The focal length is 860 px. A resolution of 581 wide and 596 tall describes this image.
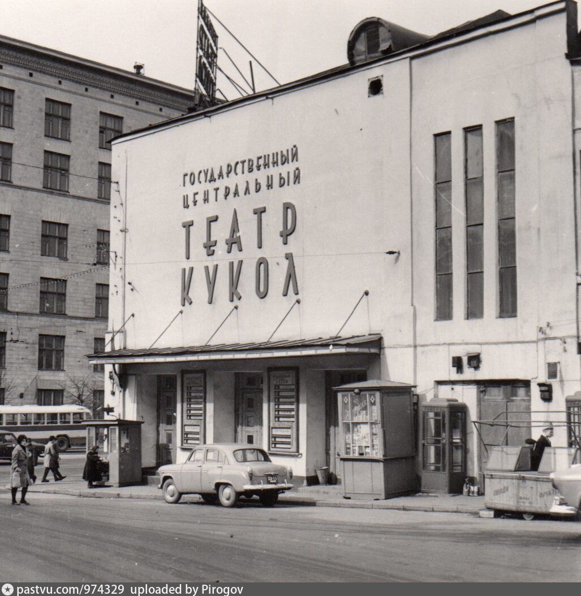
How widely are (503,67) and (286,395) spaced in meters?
10.9

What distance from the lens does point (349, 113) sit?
81.0 ft

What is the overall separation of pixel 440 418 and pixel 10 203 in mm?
38870

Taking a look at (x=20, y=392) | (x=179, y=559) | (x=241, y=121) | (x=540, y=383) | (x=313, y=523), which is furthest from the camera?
(x=20, y=392)

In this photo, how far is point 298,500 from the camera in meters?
21.6

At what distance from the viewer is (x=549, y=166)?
20.2 meters

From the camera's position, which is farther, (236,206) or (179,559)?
(236,206)

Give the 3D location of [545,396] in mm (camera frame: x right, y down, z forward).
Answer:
(5843, 2248, 19797)

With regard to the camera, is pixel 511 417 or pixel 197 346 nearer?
pixel 511 417

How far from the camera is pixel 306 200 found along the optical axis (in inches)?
1009

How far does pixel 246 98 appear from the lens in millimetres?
27500

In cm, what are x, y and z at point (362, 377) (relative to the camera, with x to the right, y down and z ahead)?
(207, 227, 2466)

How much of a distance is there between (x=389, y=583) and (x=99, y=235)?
50.7 metres

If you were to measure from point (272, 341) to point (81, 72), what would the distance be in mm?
35187

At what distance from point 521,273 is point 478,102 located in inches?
180

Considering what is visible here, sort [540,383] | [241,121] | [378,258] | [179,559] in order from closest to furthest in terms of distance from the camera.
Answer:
[179,559], [540,383], [378,258], [241,121]

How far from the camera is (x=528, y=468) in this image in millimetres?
17641

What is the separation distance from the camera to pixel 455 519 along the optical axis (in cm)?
1719

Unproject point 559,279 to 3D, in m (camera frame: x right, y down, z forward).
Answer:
(6.20, -0.42, 19.91)

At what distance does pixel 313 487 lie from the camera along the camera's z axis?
24.1 meters

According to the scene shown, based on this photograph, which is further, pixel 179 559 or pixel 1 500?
pixel 1 500

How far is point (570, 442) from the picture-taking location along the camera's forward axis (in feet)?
63.6

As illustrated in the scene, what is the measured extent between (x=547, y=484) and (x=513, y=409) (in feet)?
14.6
